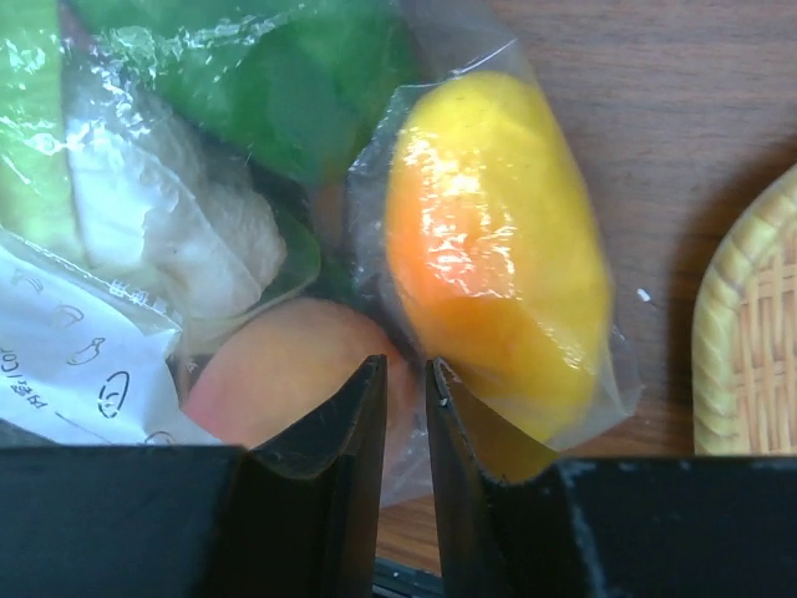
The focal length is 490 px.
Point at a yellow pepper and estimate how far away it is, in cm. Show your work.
Location: (499, 270)
Opposite edges: (440, 86), (556, 433)
Apparent size = sqrt((556 - 440)^2 + (433 - 86)^2) = 366 px
Physical size: about 9.9 cm
Distance = focal length * physical size / apparent size = 490 * 9.9 / 366 = 13.3 cm
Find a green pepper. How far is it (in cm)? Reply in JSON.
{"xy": [292, 80], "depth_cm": 12.4}
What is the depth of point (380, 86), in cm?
13.7
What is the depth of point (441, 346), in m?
0.14
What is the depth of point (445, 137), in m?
0.12
